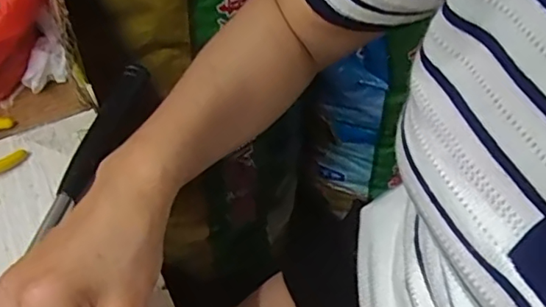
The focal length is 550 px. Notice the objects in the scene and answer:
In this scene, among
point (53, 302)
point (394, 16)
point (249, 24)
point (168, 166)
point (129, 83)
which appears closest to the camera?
point (53, 302)

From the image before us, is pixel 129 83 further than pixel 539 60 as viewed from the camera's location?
Yes

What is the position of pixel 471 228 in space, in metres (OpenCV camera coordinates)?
(0.084, 0.032, 0.257)

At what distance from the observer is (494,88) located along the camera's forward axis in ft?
0.800

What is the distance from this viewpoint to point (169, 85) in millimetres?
568

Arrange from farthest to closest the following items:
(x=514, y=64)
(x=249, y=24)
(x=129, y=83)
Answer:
(x=129, y=83)
(x=249, y=24)
(x=514, y=64)

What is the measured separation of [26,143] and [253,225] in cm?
51.3

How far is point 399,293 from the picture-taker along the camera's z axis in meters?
0.375

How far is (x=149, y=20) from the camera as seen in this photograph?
493mm

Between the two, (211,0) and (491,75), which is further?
(211,0)

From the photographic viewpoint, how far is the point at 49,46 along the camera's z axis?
1.407 ft

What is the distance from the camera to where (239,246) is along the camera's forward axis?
34.05 inches

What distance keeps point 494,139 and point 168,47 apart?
0.356m

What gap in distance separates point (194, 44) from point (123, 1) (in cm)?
8.1

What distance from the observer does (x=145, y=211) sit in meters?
0.252

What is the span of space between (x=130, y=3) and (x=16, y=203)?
214 mm

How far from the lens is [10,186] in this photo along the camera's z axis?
36.8 cm

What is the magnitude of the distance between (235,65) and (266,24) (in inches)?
1.71

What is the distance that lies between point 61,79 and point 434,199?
11.60 inches

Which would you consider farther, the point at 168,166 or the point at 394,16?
the point at 394,16

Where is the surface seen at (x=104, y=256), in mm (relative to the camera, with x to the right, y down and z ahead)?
(-73, 44, 232)

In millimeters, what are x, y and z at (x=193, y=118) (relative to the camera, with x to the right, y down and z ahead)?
(-44, -19, 298)

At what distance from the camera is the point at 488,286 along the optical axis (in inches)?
9.90
